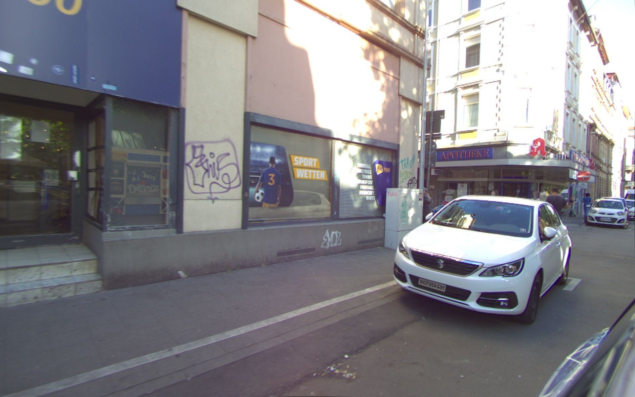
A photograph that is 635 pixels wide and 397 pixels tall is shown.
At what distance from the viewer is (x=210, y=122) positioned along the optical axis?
206 inches

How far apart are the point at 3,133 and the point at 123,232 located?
221 centimetres

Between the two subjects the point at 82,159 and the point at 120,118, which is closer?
the point at 120,118

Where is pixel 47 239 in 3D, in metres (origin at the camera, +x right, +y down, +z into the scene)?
(-3.99, 0.65, 4.92)

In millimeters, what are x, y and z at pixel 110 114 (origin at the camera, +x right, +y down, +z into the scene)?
(-2761, -1053, 4469)

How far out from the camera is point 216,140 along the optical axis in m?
5.31

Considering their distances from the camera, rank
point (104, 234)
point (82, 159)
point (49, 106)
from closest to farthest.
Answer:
point (104, 234) < point (49, 106) < point (82, 159)

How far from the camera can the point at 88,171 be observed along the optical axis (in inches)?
200

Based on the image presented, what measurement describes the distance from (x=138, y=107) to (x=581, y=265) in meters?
9.25

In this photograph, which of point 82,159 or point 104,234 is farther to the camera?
point 82,159

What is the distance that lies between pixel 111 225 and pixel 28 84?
2347mm

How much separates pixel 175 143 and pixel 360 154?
4464mm

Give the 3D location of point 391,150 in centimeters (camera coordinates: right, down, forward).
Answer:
(208, -115, 877)

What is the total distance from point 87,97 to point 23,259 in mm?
2515

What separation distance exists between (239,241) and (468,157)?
16.9 m

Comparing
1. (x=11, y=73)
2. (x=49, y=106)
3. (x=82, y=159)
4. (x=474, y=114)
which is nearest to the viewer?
(x=11, y=73)

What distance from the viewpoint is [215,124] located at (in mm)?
5267

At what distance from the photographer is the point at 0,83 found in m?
4.53

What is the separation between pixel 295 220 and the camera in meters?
6.44

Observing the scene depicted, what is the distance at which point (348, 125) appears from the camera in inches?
291

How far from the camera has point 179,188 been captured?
488 cm

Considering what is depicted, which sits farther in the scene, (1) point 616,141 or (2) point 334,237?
(1) point 616,141

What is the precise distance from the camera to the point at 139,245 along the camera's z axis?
14.7 feet
